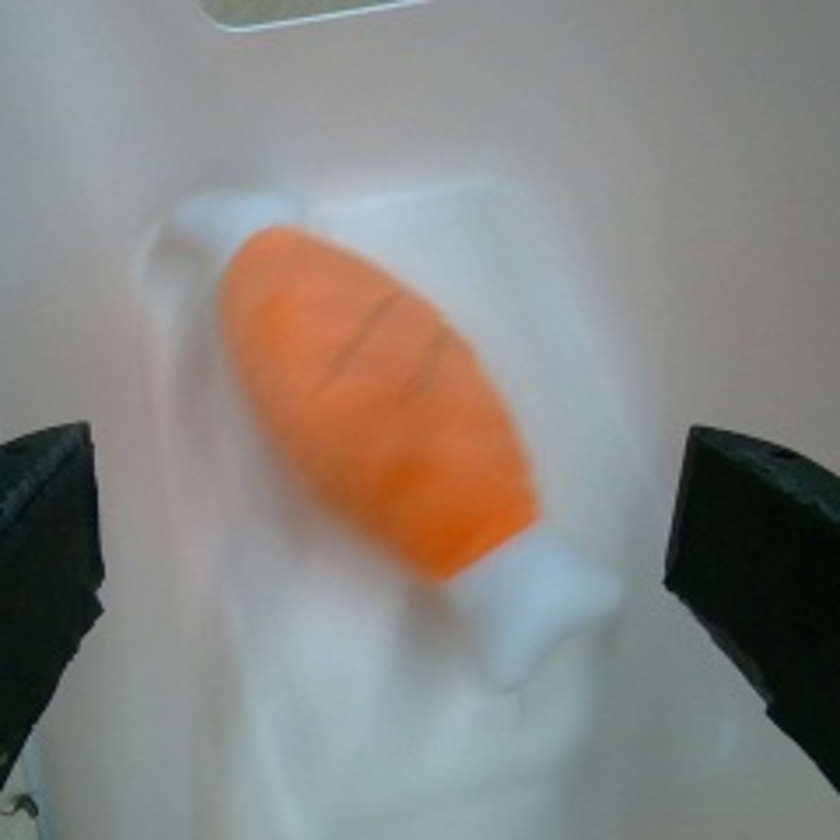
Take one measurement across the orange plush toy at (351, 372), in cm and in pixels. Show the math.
Actual span ≈ 19.7 cm
Opposite edges: (203, 200), (572, 630)
Apparent span = √((572 − 203)² + (630 − 200)²) = 567 px
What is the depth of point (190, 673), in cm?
23.9
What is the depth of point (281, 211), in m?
0.291
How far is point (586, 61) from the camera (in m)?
0.255
